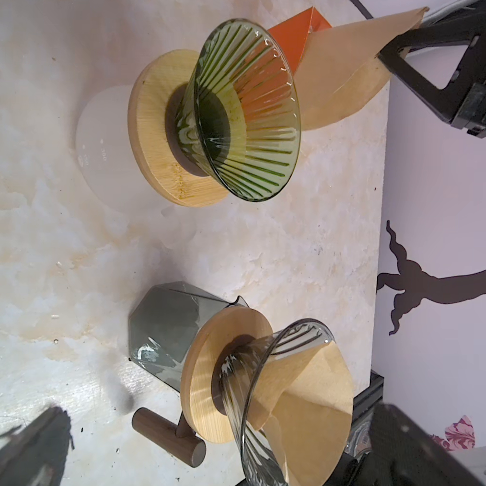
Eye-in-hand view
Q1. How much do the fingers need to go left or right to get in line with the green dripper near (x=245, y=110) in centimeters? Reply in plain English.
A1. That's 2.3 centimetres to the right.

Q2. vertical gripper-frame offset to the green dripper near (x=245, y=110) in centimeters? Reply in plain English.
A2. Just 6.4 centimetres up.

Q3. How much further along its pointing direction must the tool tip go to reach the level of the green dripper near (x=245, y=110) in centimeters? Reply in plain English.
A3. 18.9 centimetres along the approach axis.

